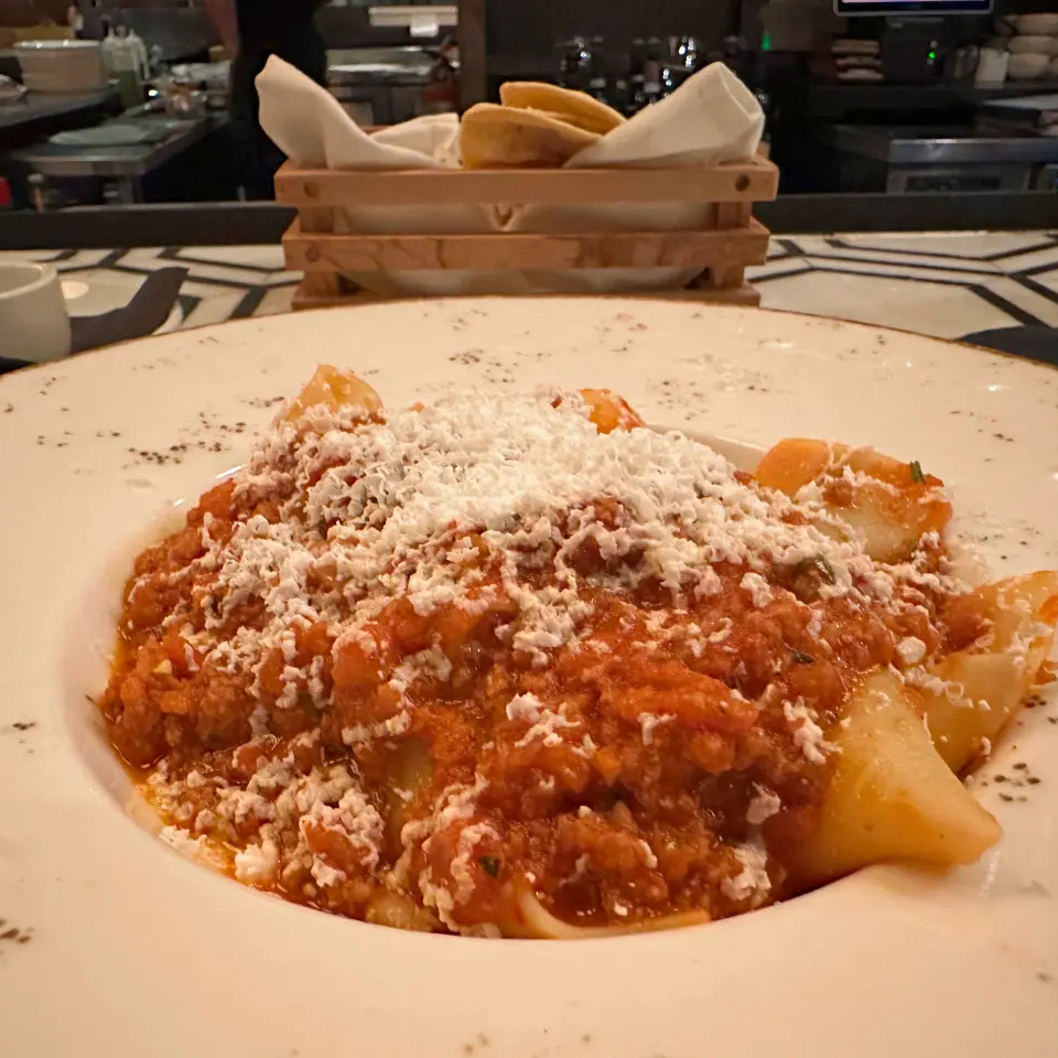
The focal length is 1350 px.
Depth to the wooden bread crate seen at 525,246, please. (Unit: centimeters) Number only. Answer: 55.6
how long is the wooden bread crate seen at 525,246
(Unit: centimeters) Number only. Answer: 19.7
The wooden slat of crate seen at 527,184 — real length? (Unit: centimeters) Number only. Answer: 20.2
